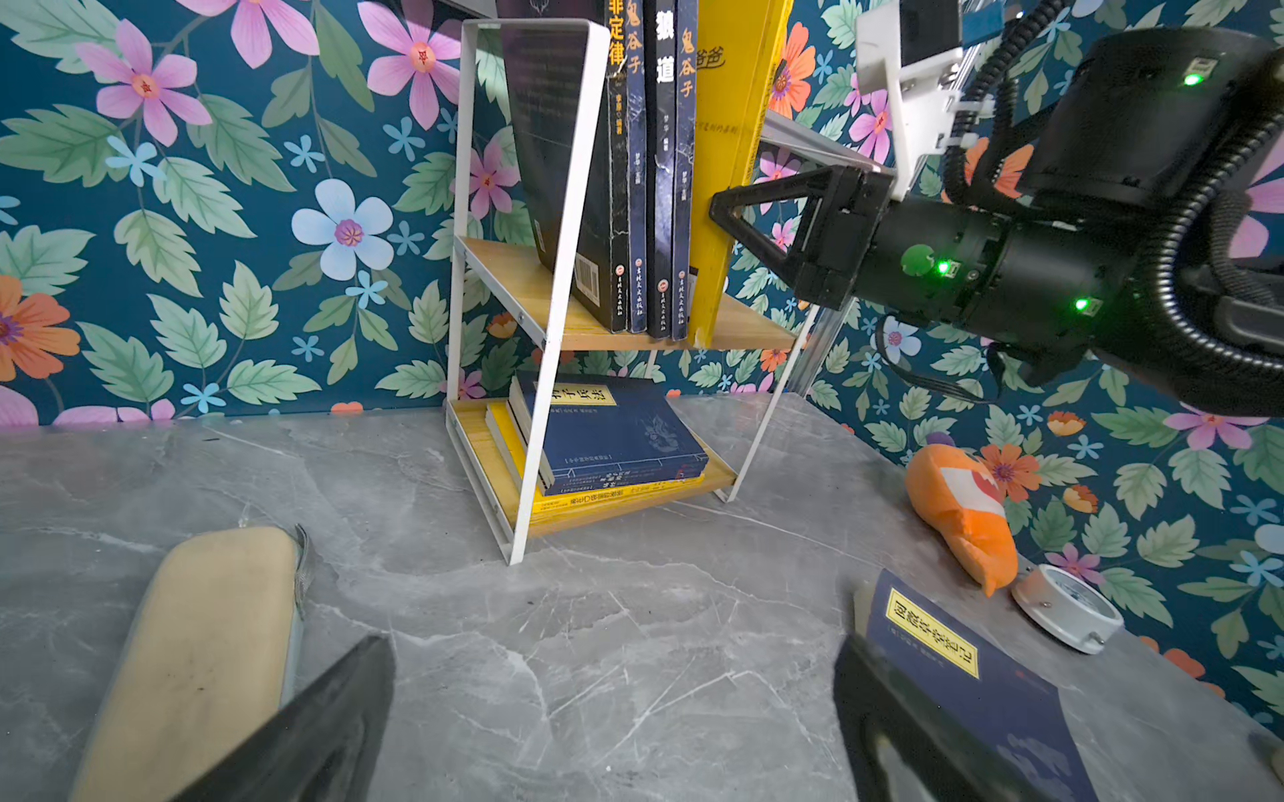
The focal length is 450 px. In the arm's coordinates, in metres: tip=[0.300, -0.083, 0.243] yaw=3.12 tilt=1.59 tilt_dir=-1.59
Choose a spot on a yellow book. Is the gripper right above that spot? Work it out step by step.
Yellow book: pixel (742, 29)
Spot straight below the gripper: below the picture
Error right in the picture ≈ 0.036 m
Error up in the picture ≈ 0.263 m
Picture right, in the arm's axes = (cos(yaw), sin(yaw)) = (cos(3.12), sin(3.12)) = (-1.000, 0.022)
Picture up, in the arm's axes = (-sin(yaw), cos(yaw)) = (-0.022, -1.000)
Move = error right × picture right + error up × picture up = 0.036 × (-1.000, 0.022) + 0.263 × (-0.022, -1.000) = (-0.042, -0.262) m
Goal = tip + move = (0.300, -0.083) + (-0.042, -0.262) = (0.258, -0.345) m
Length of the move = √((-0.042)² + (-0.262)²) = 0.265 m
Lined up (within 0.02 m)? 0.265 ≥ 0.02, so no
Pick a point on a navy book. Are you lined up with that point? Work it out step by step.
Navy book: pixel (617, 438)
Spot straight below the gripper: below the picture
Error right in the picture ≈ 0.038 m
Error up in the picture ≈ 0.332 m
Picture right, in the arm's axes = (cos(yaw), sin(yaw)) = (cos(3.12), sin(3.12)) = (-1.000, 0.022)
Picture up, in the arm's axes = (-sin(yaw), cos(yaw)) = (-0.022, -1.000)
Move = error right × picture right + error up × picture up = 0.038 × (-1.000, 0.022) + 0.332 × (-0.022, -1.000) = (-0.045, -0.331) m
Goal = tip + move = (0.300, -0.083) + (-0.045, -0.331) = (0.255, -0.414) m
Length of the move = √((-0.045)² + (-0.331)²) = 0.334 m
Lined up (within 0.02 m)? 0.334 ≥ 0.02, so no
